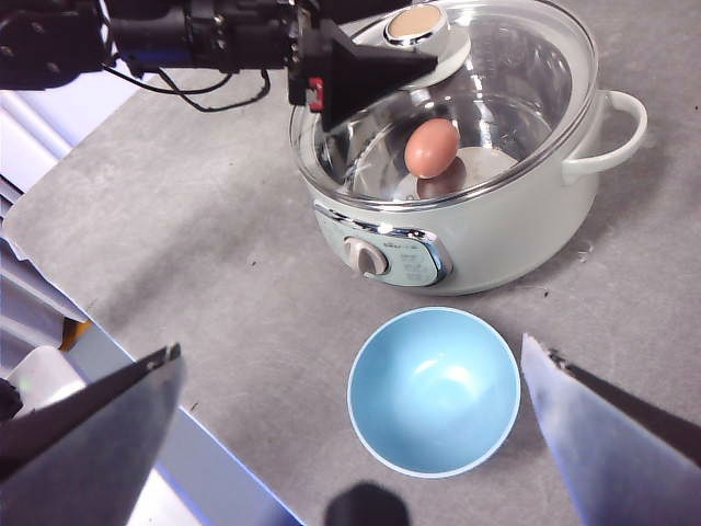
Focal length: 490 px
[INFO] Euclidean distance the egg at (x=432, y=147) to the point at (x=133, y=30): 0.239 m
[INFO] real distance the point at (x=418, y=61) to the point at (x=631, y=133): 0.251 m
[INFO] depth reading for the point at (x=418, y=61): 0.345 m
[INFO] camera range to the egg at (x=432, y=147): 0.426 m
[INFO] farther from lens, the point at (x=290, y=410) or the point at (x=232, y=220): The point at (x=232, y=220)
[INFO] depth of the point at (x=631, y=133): 0.471 m
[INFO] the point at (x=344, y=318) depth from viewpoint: 0.462 m
